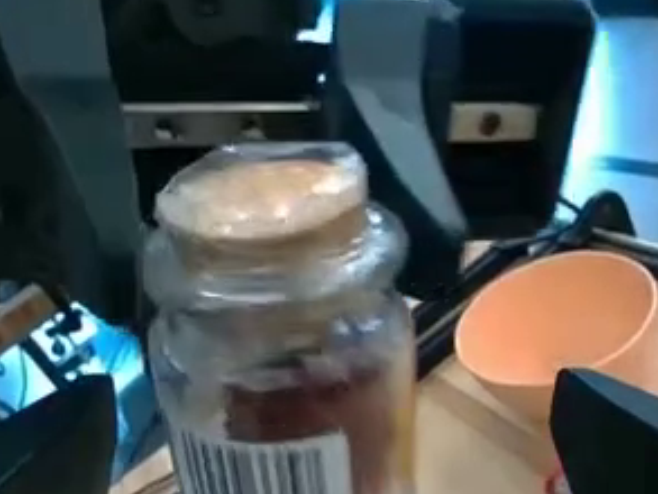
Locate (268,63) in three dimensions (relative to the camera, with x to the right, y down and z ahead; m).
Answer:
(-0.014, -0.042, 0.172)

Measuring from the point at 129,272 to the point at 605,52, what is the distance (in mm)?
3579

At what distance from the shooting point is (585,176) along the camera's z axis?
100.73 inches

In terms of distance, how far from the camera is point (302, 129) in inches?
6.82

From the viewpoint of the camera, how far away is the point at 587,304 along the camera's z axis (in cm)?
58.8

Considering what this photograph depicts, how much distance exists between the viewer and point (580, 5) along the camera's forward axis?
7.14 inches

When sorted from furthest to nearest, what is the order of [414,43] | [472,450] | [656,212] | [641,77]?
[641,77], [656,212], [472,450], [414,43]

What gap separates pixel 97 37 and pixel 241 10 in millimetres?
48

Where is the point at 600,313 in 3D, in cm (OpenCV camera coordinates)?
(21.0, 5.2, 58.1)

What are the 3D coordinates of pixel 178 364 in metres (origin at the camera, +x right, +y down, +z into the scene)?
(-0.021, 0.017, 0.102)

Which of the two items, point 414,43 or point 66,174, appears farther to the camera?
point 414,43

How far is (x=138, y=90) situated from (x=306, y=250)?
0.089m

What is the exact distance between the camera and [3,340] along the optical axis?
150.0cm

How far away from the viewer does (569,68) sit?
0.188m

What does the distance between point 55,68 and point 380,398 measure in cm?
7.9

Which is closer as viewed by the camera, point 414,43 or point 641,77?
point 414,43

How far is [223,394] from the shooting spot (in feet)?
0.331

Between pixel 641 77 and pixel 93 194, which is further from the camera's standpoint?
pixel 641 77

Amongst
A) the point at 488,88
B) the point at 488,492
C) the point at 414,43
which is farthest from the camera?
the point at 488,492

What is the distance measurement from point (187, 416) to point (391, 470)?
1.30 inches

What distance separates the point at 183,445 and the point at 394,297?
3.9 centimetres

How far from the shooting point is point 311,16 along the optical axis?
184 mm

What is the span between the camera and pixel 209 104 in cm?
16.8
